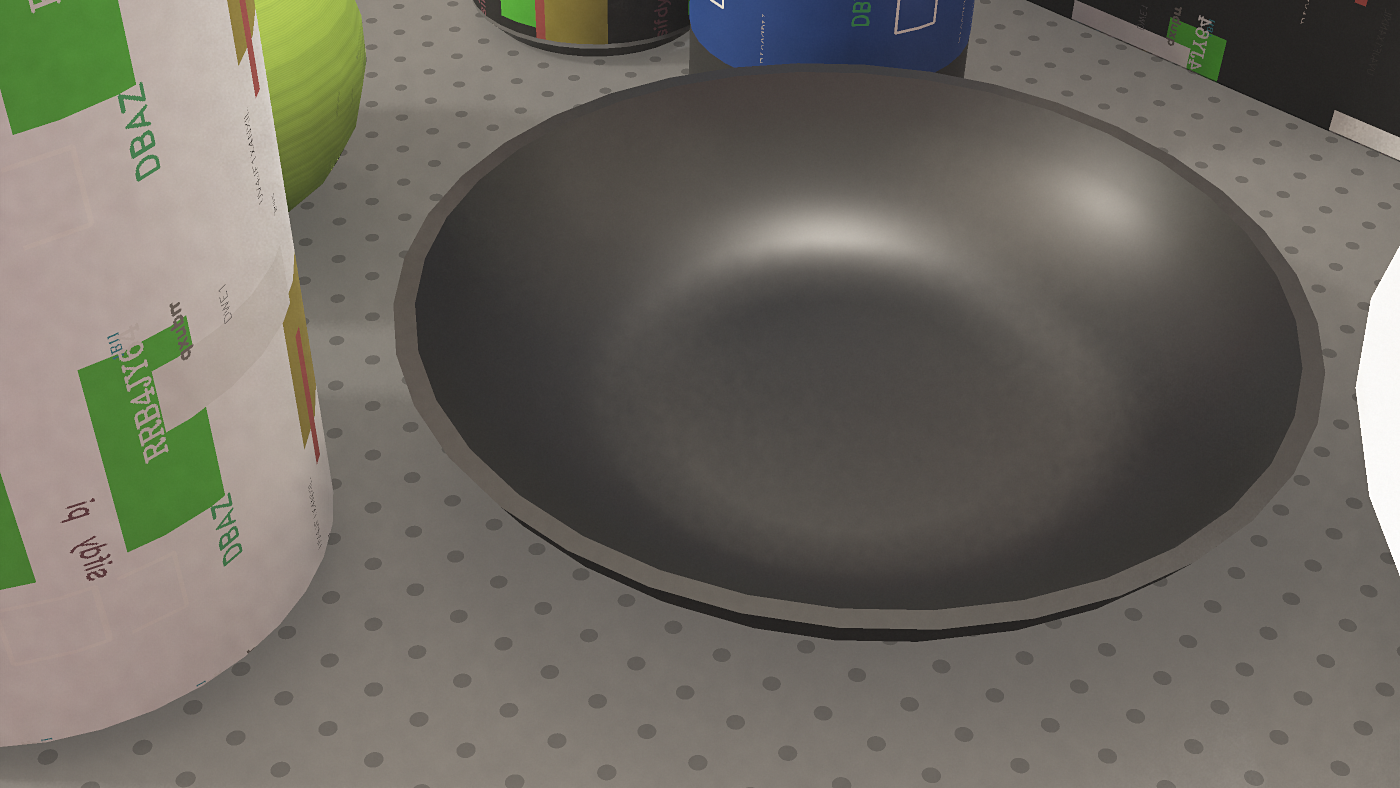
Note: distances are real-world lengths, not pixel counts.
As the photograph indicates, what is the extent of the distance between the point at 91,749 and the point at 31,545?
0.124 feet

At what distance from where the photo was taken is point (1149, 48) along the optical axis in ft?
1.160

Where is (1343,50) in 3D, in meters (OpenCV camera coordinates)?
(0.120, -0.064, 0.322)

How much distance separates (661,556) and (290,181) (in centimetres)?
9.5

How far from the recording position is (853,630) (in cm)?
19.8

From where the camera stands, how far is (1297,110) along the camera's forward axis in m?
0.335

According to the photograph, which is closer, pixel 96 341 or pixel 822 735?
pixel 96 341

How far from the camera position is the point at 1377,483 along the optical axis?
22.5cm

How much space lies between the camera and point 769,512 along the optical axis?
0.243m

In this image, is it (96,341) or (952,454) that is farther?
(952,454)

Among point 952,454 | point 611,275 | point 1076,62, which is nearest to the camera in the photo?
point 952,454

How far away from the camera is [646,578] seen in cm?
20.2

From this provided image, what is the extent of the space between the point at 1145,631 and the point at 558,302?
0.333 ft

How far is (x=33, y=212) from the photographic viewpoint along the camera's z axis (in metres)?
0.165

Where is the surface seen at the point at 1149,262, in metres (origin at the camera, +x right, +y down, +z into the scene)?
(0.071, -0.021, 0.272)

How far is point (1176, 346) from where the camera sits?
0.854 ft

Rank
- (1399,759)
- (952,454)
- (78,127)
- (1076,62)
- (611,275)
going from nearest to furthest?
1. (78,127)
2. (1399,759)
3. (952,454)
4. (611,275)
5. (1076,62)

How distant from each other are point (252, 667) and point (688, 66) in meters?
0.169

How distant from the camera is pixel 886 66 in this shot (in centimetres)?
31.0

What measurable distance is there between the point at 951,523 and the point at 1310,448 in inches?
2.42

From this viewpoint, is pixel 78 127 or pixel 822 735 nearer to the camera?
pixel 78 127

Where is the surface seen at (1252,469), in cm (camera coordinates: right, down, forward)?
(7.2, 1.0, 22.4)

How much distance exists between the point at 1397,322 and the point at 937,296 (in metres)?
0.070
